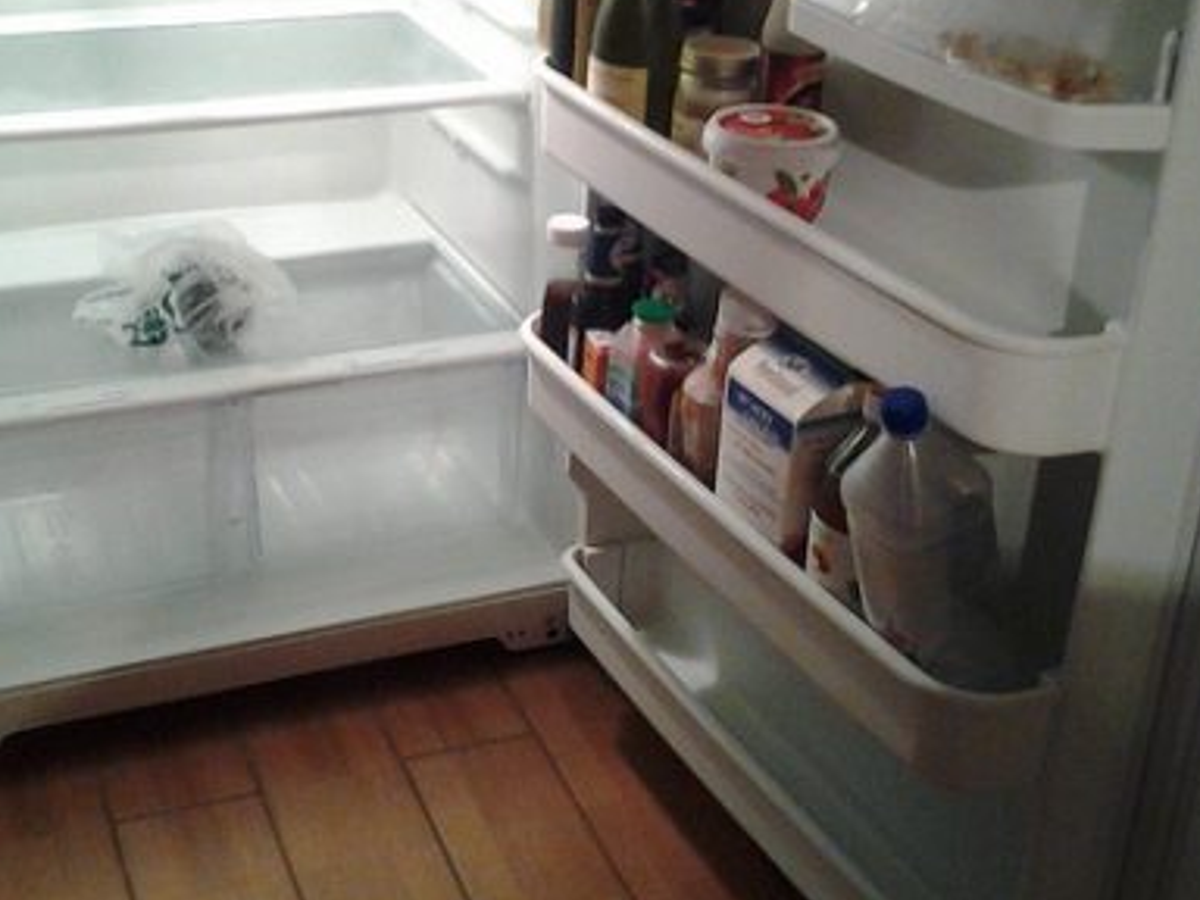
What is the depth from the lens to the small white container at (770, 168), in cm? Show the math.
Edges: (709, 118), (832, 179)
Physical size across the view: about 10.6 cm
Size in the image = sqrt((832 - 709)^2 + (179 - 118)^2) = 137 px
Focal length: about 1680 px
Depth = focal length * physical size / size in the image = 1680 * 10.6 / 137 = 130.0 cm
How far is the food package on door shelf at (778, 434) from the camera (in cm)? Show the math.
Edges: (811, 345), (742, 520)
Physical size across the view: about 14.8 cm
Size in the image = sqrt((811 - 742)^2 + (520 - 345)^2) = 188 px
Depth = focal length * physical size / size in the image = 1680 * 14.8 / 188 = 132.3 cm
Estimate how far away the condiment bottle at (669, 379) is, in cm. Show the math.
Edges: (683, 330), (644, 432)
Physical size across the view: about 9.9 cm
Size in the image = sqrt((683 - 644)^2 + (432 - 330)^2) = 109 px
Depth = focal length * physical size / size in the image = 1680 * 9.9 / 109 = 152.6 cm
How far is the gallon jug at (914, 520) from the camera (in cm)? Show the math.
Edges: (906, 387), (939, 680)
Physical size across the view: about 21.1 cm
Size in the image = sqrt((939 - 906)^2 + (680 - 387)^2) = 295 px
Depth = focal length * physical size / size in the image = 1680 * 21.1 / 295 = 120.2 cm
